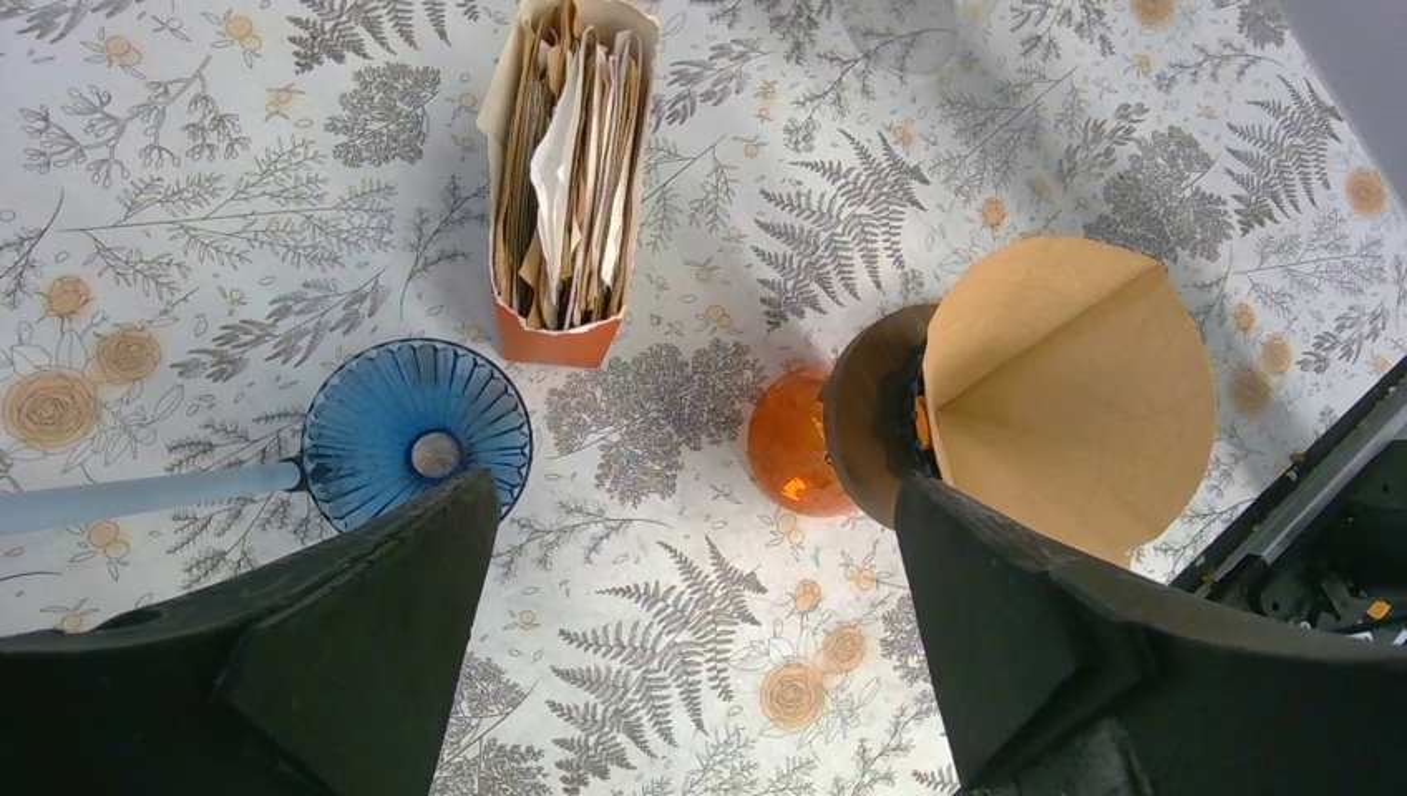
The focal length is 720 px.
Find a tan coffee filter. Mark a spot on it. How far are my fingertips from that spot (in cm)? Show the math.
Where the fingertips would meet: at (696, 495), depth ≈ 14.9 cm
Tan coffee filter: at (1067, 368), depth ≈ 26.7 cm
Forward = object depth - fingertip depth = 26.7 - 14.9 = 11.8 cm
Right of the fingertips ≈ 13.8 cm
Down from the fingertips ≈ -3.2 cm
Total distance = sqrt(forward^2 + right^2 + down^2) = sqrt(11.8^2 + 13.8^2 + (-3.2)^2) = 18.4 cm
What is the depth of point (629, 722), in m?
0.393
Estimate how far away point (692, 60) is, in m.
0.445
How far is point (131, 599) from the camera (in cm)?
34.3
